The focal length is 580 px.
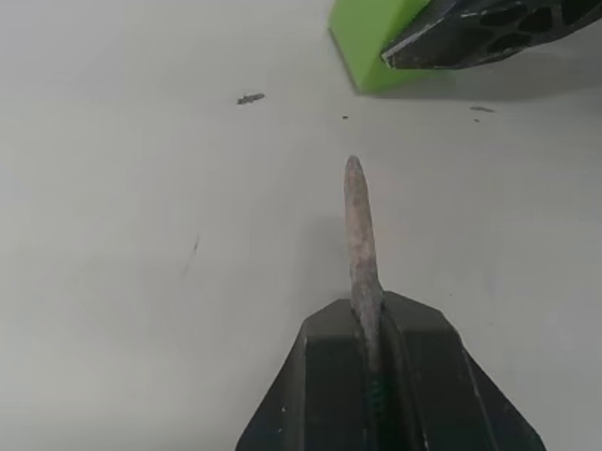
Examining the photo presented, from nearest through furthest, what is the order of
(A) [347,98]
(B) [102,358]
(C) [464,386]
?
(C) [464,386] → (B) [102,358] → (A) [347,98]

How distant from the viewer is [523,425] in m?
0.064

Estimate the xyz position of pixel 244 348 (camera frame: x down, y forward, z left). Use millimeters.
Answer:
(24, 114, 11)

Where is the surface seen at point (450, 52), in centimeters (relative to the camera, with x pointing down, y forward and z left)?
(-4.0, 13.7, -3.5)

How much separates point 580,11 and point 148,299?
11.1cm

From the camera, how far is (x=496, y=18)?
12.5 centimetres

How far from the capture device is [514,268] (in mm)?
122

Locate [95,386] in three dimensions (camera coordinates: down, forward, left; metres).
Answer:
(0.031, 0.111, 0.040)

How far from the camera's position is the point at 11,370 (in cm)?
11.3

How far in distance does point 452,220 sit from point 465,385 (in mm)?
68

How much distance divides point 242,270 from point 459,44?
71 millimetres

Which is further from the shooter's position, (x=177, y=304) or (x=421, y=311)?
(x=177, y=304)

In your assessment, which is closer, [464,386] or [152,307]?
[464,386]

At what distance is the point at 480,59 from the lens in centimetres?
14.2

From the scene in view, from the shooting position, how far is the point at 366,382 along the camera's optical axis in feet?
0.232

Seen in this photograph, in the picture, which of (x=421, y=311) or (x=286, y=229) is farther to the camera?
(x=286, y=229)

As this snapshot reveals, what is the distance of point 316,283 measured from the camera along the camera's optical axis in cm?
12.1

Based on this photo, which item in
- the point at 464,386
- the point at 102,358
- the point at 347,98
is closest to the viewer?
the point at 464,386

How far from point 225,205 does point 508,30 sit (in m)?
0.073

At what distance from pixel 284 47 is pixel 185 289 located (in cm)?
7.5

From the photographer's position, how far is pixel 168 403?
10.8 cm

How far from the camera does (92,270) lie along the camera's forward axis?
125mm

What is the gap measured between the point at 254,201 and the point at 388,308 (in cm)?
5.6
